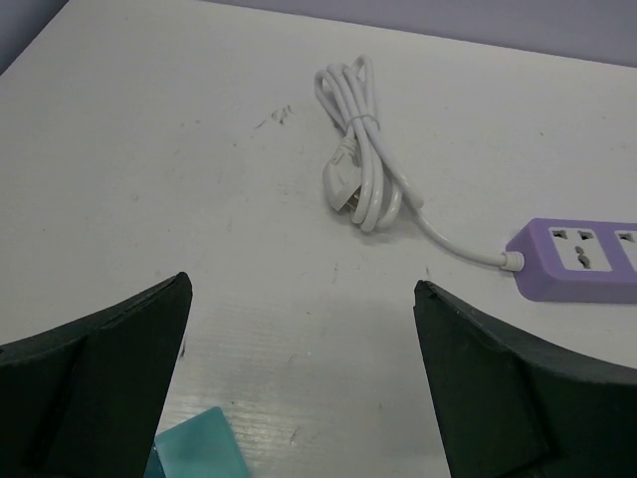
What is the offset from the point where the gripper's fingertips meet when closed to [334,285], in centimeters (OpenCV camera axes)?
(1.8, 1.1, 10.9)

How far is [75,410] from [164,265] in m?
0.182

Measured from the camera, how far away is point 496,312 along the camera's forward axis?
0.852ft

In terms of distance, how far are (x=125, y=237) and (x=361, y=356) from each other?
6.84 inches

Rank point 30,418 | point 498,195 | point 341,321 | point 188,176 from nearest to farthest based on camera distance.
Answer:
point 30,418, point 341,321, point 188,176, point 498,195

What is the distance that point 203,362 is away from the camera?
0.222m

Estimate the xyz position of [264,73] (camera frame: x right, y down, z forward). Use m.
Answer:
(-0.051, -0.163, 0.375)

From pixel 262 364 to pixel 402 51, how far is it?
36.2cm

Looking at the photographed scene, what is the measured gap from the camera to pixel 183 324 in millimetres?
144

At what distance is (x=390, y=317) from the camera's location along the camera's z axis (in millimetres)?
250

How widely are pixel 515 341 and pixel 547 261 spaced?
0.194 metres

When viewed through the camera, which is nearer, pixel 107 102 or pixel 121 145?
pixel 121 145

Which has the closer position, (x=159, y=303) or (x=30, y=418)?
(x=30, y=418)

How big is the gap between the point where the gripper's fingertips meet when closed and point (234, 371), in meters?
0.100

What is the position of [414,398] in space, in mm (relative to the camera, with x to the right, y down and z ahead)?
(56, 91, 223)

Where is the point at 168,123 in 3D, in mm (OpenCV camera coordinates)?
(-124, -98, 325)

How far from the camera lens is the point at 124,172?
29.1 centimetres

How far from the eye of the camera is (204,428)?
0.181 m

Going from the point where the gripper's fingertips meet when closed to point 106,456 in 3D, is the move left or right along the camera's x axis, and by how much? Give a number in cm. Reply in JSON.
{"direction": "left", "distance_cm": 4.4}

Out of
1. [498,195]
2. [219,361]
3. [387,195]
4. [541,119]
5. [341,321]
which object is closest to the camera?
[219,361]

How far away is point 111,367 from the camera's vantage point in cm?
9.3

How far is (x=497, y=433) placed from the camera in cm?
8.2

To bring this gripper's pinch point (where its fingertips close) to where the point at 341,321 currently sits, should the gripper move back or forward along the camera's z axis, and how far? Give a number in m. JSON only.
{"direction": "forward", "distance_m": 0.096}

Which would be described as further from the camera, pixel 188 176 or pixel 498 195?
pixel 498 195

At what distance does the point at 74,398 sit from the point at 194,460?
0.115 m

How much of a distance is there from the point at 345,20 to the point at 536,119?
0.770 ft

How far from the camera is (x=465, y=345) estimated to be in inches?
3.88
